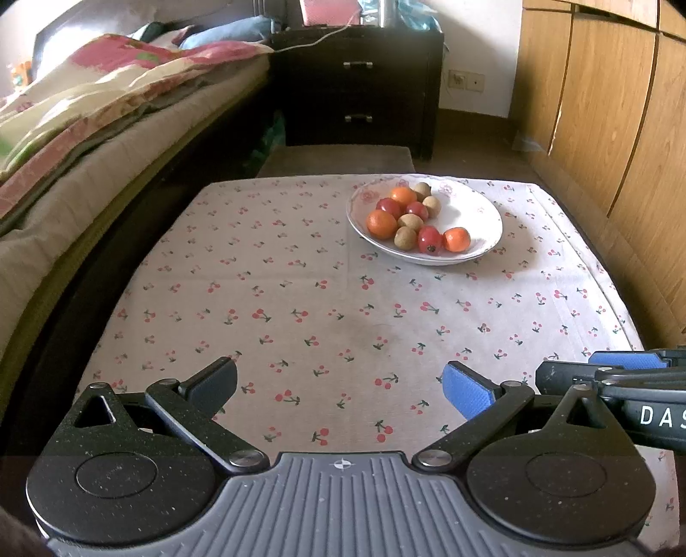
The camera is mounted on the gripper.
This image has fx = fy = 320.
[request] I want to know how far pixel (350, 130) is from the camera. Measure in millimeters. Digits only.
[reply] 1042
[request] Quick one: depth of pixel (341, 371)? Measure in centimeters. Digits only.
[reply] 26.2
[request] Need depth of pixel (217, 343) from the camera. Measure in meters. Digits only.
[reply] 0.278
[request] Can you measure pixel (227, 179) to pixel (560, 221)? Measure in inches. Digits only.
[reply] 25.5
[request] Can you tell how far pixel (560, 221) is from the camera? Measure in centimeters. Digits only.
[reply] 39.7
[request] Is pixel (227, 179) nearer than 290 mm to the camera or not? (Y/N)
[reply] N
